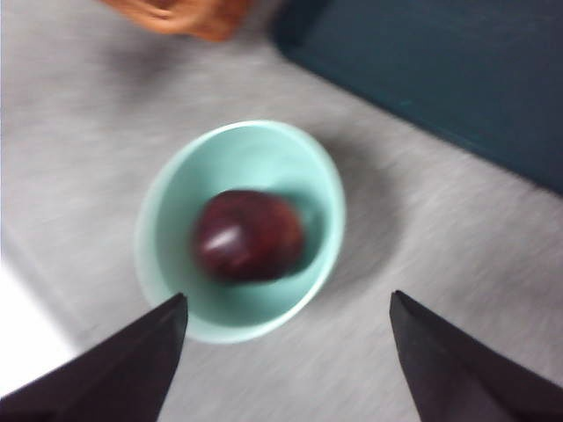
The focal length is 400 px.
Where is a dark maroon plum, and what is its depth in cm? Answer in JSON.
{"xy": [247, 239], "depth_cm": 21.1}
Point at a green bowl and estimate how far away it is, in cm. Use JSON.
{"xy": [266, 156], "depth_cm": 25.2}
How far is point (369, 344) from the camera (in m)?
0.231
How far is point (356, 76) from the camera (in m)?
0.273
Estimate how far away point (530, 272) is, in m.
0.213
